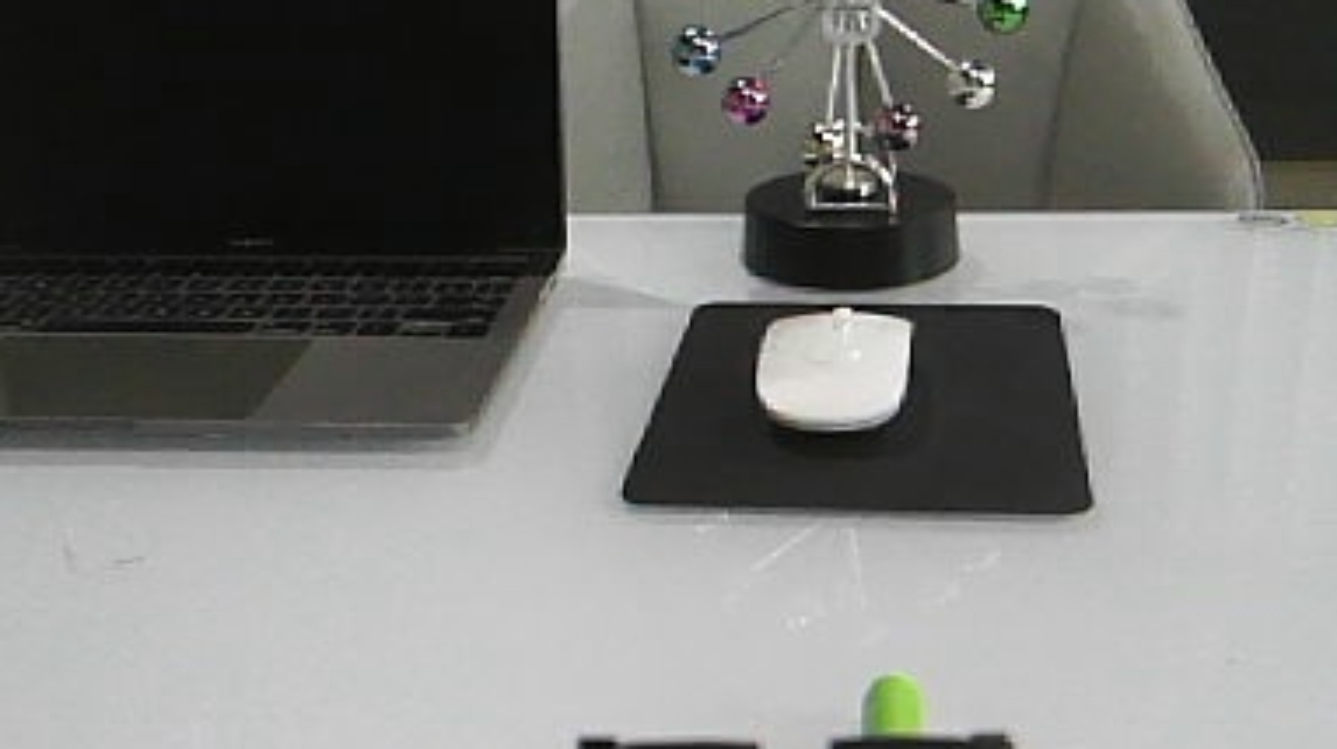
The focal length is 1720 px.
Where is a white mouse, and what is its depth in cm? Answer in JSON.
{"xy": [838, 365], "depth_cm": 65.2}
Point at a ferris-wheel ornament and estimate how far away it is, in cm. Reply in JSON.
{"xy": [845, 26], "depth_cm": 79.2}
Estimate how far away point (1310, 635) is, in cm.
51.2
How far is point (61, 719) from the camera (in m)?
0.480
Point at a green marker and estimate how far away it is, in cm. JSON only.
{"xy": [887, 705], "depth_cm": 45.2}
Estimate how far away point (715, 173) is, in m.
1.093
